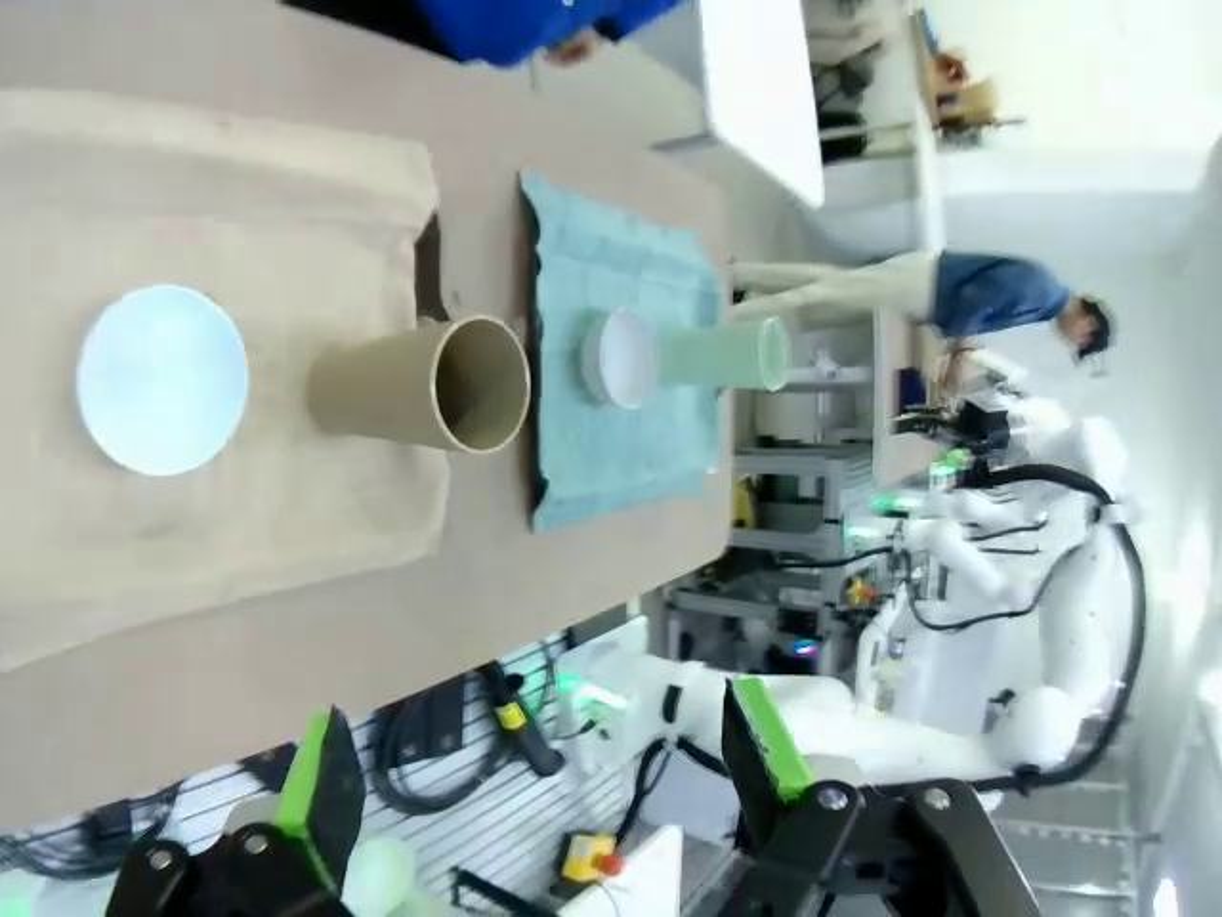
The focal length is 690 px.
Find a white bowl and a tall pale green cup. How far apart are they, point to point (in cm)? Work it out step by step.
White bowl: pixel (617, 352), depth ≈ 75.4 cm
Tall pale green cup: pixel (745, 354), depth ≈ 78.6 cm
Offset in the image plane ≈ 15.0 cm
Depth offset = 78.6 − 75.4 = 3.2 cm
Distance = √(offset in the image plane² + depth offset²) = √(15.0² + 3.2²) = 15.3 cm
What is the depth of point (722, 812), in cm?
232.3
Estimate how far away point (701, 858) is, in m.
3.119
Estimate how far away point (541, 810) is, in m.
0.989
